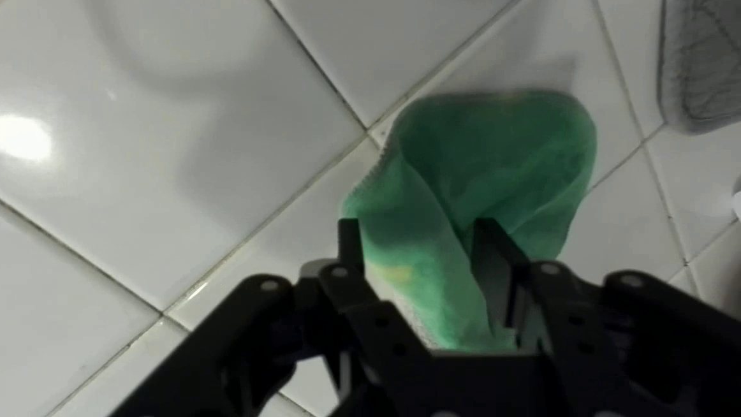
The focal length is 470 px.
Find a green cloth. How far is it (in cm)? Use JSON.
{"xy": [487, 157], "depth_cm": 18.1}
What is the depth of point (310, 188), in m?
0.191
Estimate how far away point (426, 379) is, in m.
0.078
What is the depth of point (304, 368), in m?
0.227
